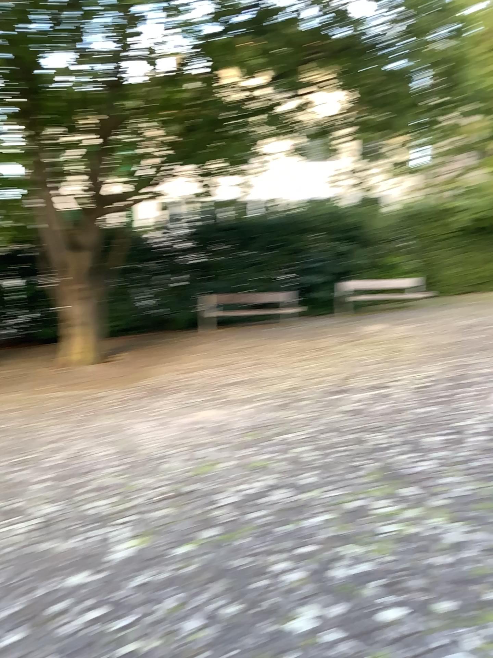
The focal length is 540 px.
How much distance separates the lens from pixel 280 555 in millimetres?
2477

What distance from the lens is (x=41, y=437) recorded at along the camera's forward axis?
4738 millimetres

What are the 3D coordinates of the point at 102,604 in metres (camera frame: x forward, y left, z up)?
(2.21, 0.58, -1.15)

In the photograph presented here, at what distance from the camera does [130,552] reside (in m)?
2.62

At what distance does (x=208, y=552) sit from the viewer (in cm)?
257

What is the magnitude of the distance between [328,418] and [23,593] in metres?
2.79

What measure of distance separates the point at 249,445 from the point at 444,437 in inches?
55.1

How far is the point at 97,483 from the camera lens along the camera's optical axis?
11.6 feet

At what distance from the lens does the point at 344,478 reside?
3.30 metres

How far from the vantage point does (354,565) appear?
2330mm

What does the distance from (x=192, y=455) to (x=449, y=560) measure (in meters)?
2.08

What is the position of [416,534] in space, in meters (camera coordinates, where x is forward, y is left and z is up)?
(2.55, -0.80, -0.99)

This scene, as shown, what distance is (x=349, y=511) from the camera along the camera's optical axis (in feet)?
9.33

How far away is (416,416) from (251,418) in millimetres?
1384

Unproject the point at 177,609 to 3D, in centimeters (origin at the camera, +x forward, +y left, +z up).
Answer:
(214, 27, -113)

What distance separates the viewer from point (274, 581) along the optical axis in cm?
228
